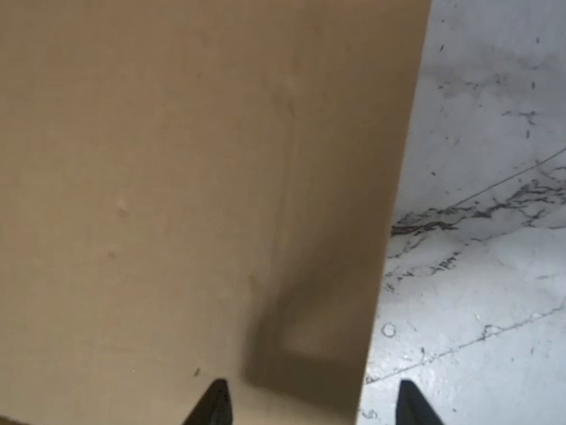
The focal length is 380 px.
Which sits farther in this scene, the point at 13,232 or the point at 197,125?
the point at 13,232

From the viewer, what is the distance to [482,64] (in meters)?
0.122

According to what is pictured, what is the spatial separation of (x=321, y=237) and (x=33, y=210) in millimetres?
86

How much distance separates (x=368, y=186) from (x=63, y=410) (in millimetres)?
113

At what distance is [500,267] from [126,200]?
0.412ft

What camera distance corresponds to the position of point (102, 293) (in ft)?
0.377

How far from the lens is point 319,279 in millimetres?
96

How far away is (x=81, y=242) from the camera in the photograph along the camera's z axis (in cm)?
11.5

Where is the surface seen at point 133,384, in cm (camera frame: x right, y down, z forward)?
(-4.2, 4.6, 11.6)

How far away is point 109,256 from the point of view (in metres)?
0.112

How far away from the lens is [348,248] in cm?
9.4

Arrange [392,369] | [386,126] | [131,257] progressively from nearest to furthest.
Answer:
[386,126] → [131,257] → [392,369]

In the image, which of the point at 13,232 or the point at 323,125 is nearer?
the point at 323,125

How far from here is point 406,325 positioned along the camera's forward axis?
144 millimetres

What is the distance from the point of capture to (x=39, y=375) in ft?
0.414

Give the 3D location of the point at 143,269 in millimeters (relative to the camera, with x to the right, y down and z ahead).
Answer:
(-38, 14, 110)

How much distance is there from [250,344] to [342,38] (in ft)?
0.249

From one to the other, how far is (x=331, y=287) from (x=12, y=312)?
99 millimetres

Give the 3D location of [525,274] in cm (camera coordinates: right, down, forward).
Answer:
(8.7, 2.1, 12.9)

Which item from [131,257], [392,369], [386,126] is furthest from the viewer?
[392,369]

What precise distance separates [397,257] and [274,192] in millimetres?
67

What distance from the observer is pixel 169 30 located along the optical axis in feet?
0.320

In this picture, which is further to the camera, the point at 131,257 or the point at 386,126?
the point at 131,257
